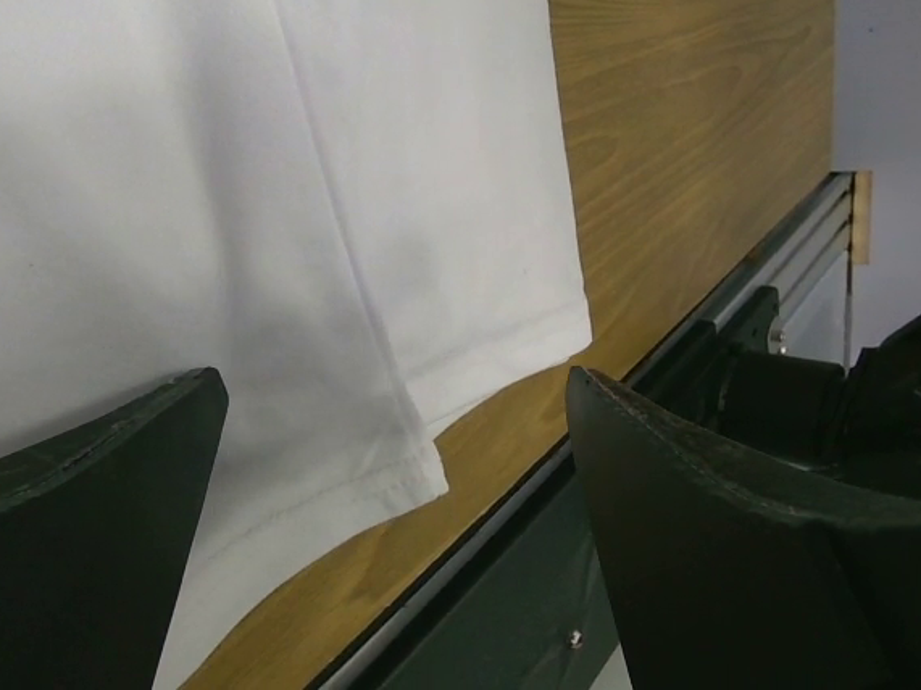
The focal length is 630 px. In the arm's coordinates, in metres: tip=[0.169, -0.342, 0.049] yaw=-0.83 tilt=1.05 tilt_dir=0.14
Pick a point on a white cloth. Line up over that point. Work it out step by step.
White cloth: at (255, 149)
Where the gripper would land: (318, 364)
Error right in the image: about -0.019 m
Error up in the image: about 0.054 m
Image right, in the arm's axes = (cos(yaw), sin(yaw)) = (cos(-0.83), sin(-0.83)) = (0.675, -0.738)
Image up, in the arm's axes = (-sin(yaw), cos(yaw)) = (0.738, 0.675)
Move = error right * image right + error up * image up = -0.019 * (0.675, -0.738) + 0.054 * (0.738, 0.675) = (0.027, 0.050) m
Target = tip + move = (0.169, -0.342) + (0.027, 0.050) = (0.196, -0.292) m
Distance to move = sqrt(0.027^2 + 0.050^2) = 0.057 m
Lined up to begin with (within 0.02 m)? 0.057 >= 0.02, so no
